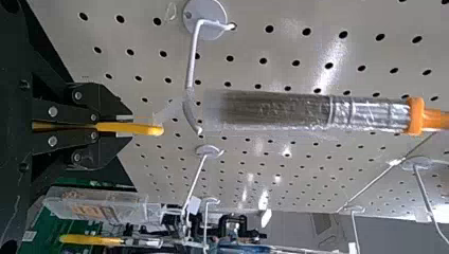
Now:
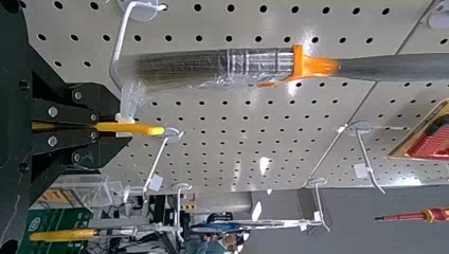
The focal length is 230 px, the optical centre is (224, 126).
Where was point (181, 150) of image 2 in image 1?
[217, 167]
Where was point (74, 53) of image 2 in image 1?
[128, 67]
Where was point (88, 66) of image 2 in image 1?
[139, 80]
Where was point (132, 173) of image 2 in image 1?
[163, 183]
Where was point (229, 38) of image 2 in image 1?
[296, 63]
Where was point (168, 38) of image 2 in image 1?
[230, 59]
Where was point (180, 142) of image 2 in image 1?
[218, 159]
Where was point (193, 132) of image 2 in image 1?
[234, 152]
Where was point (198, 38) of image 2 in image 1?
[262, 61]
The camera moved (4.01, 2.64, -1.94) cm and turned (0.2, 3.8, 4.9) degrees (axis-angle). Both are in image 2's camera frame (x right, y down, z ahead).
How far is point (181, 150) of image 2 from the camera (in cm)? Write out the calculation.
In image 1: (217, 167)
Lens distortion: small
With the camera's turn undone = (217, 167) rotated by (-0.2, -3.8, -4.9) degrees = (205, 169)
Shift in x = 205 − 181 = 24 px
Pixels from centre = 205 − 224 = -19 px
Depth = (focal length × move right − pixels from centre × move ahead) / shift = (230 × 4.01 − (-19) × (-1.94)) / 24 = (922.3 − 36.86) / 24 = 885.44 / 24 = 36.9 cm
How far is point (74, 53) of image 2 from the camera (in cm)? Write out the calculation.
In image 1: (128, 67)
Lens distortion: small
With the camera's turn undone = (128, 67) rotated by (-0.2, -3.8, -4.9) degrees = (105, 75)
Shift in x = 105 − 74 = 31 px
Pixels from centre = 105 − 224 = -119 px
Depth = (focal length × move right − pixels from centre × move ahead) / shift = (230 × 4.01 − (-119) × (-1.94)) / 31 = (922.3 − 230.86) / 31 = 691.44 / 31 = 22.3 cm
